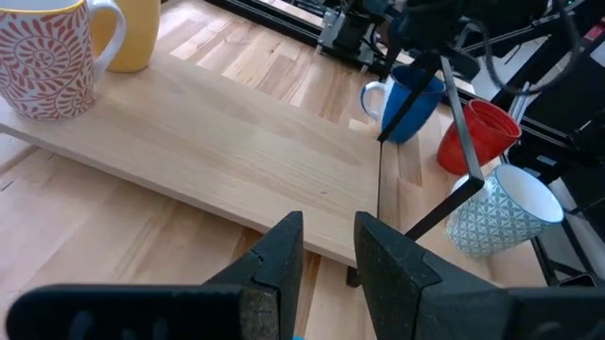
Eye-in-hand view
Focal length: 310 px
In a left-right flipped copy of this picture, which side would the white handle at pixel [99, 64] be on relative to the blue mug at pixel [404, 78], left or right? Return JSON. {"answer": "right"}
If a scanner read the photo column by column starting from the left, which would it reach first: the blue mug at pixel [404, 78] or the red-and-white patterned mug at pixel [51, 71]? Return JSON. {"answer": "the red-and-white patterned mug"}
After a quarter turn to the left, which edge would the white handle at pixel [99, 64] be closer to, the bottom or top? Return JSON. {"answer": "bottom"}
Assuming they are the same real size, which would fill less of this camera's frame, the blue mug at pixel [404, 78] or the white handle at pixel [99, 64]? Return JSON. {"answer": "the blue mug"}
